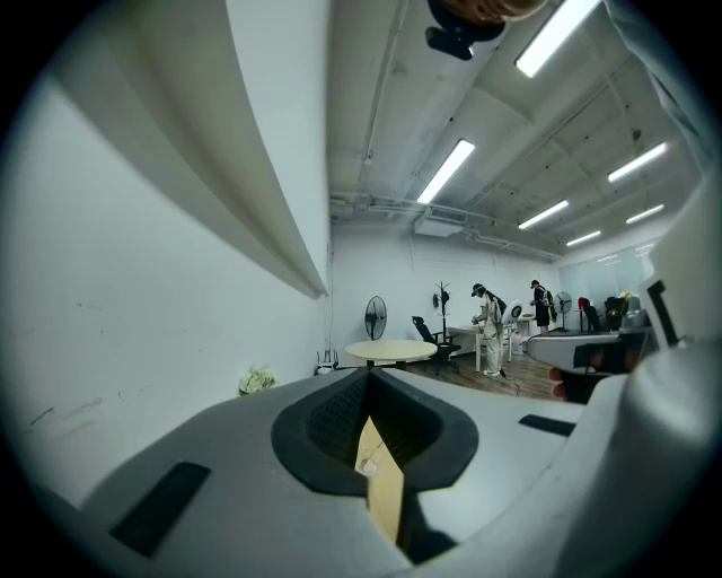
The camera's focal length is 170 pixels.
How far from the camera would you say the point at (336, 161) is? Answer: about 1979 millimeters
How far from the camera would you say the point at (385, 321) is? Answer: about 3324 millimeters
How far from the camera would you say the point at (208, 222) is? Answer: about 314 millimeters
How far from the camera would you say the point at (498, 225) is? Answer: about 3678 millimeters
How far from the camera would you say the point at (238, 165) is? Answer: about 305 millimeters
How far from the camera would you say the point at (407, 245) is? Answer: about 3870 millimeters
